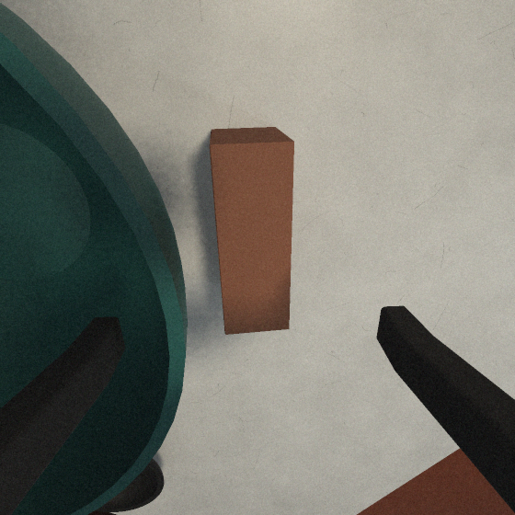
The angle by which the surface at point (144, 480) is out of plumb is 50 degrees.
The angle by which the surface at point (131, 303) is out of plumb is 33 degrees.
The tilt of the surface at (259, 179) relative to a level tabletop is 0 degrees.
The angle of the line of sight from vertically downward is 28 degrees.
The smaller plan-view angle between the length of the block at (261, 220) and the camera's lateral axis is 89 degrees.
